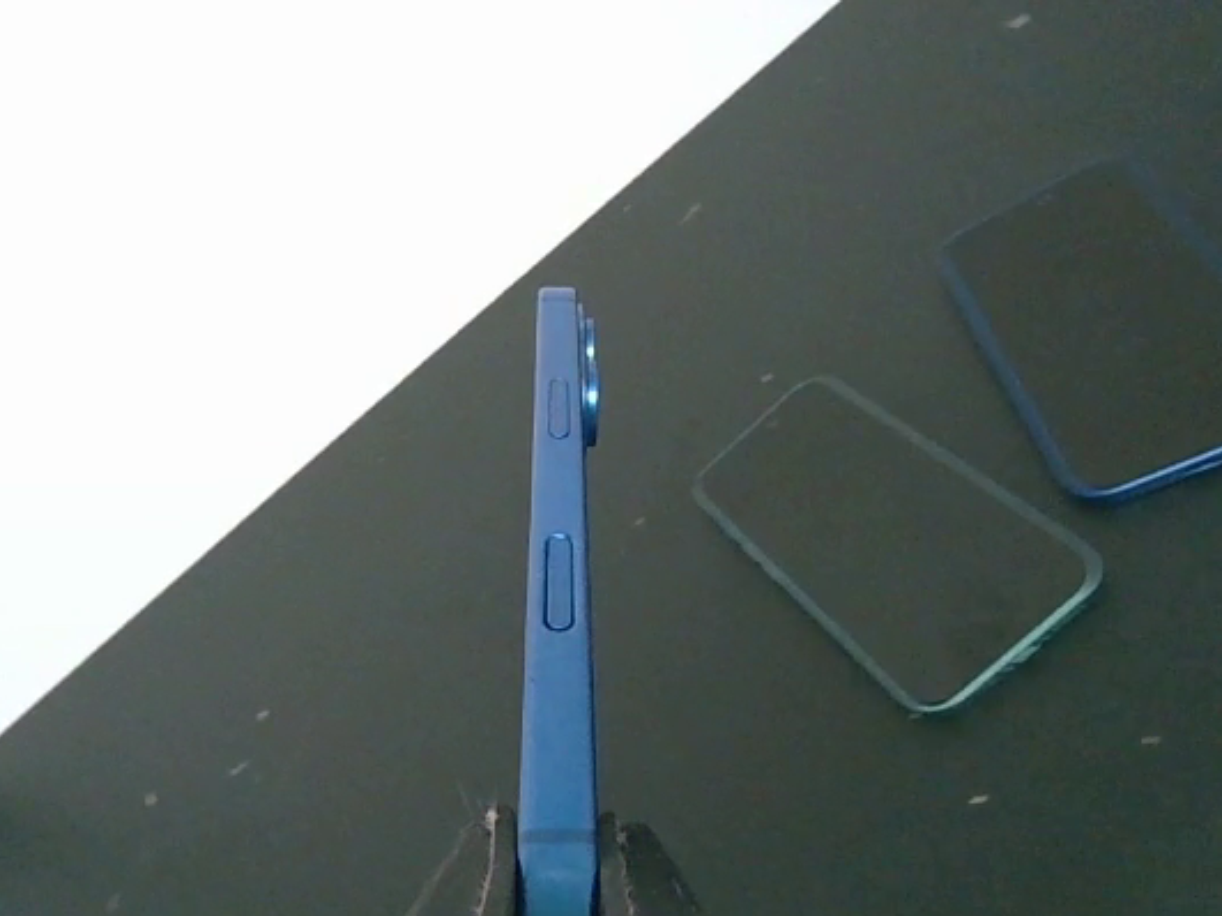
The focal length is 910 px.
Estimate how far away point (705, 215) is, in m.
0.497
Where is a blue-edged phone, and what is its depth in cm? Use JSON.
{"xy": [1135, 355], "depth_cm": 29.4}
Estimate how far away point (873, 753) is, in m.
0.279
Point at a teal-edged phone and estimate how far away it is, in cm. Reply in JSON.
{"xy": [930, 574], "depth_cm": 29.4}
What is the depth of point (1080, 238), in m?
0.332
